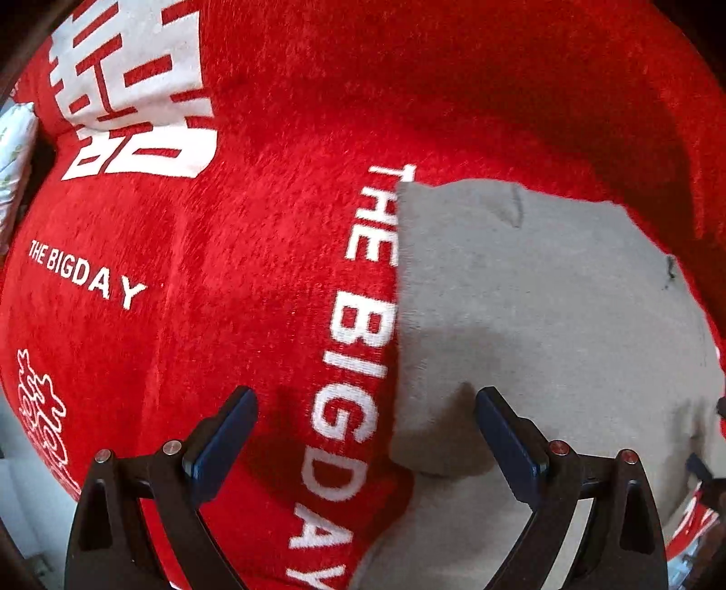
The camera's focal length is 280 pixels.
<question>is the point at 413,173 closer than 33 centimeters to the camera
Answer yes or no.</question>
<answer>Yes.</answer>
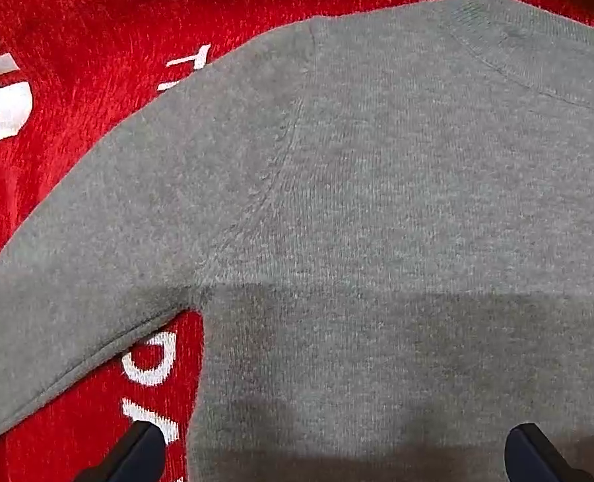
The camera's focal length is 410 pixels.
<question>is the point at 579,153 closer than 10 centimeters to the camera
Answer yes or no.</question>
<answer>No.</answer>
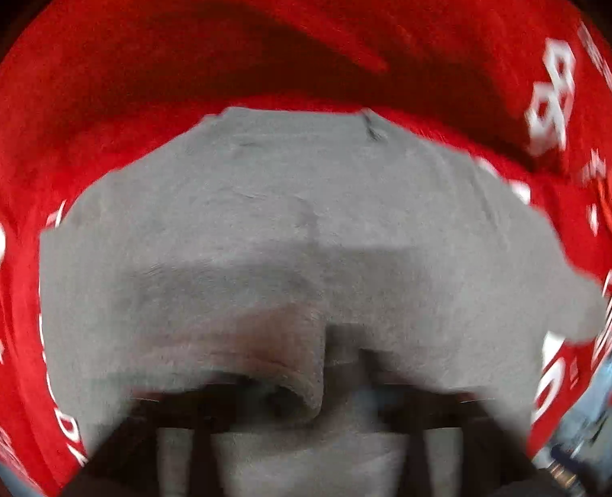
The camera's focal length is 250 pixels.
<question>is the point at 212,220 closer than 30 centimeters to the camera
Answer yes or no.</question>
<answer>Yes.</answer>
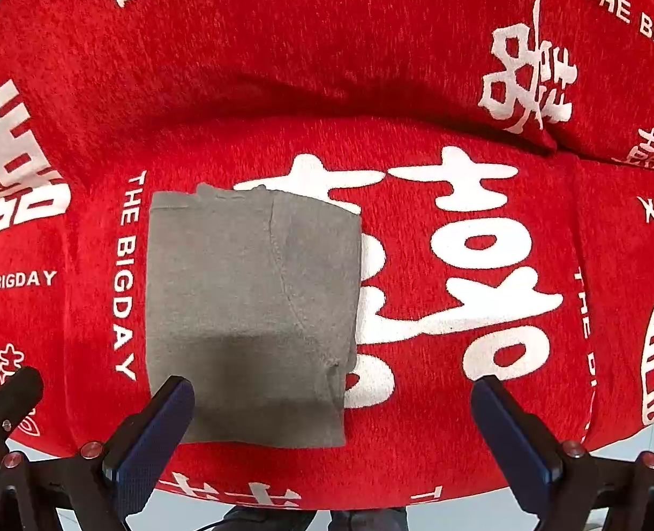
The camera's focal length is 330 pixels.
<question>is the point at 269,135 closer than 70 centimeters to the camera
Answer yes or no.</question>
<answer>Yes.</answer>
